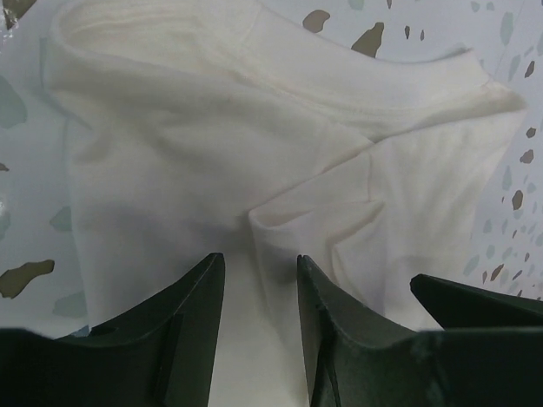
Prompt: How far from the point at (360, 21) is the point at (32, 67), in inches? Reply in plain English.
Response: Approximately 5.3 in.

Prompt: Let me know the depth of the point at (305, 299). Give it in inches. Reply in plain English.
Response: Depth: 4.2 in.

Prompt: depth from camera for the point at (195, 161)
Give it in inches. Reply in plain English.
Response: I'd say 5.4 in.

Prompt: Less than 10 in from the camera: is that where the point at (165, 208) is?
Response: Yep

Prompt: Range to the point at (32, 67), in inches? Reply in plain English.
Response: The camera is 4.2 in from the point at (32, 67).

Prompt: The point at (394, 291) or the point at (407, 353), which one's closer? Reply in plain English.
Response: It's the point at (407, 353).

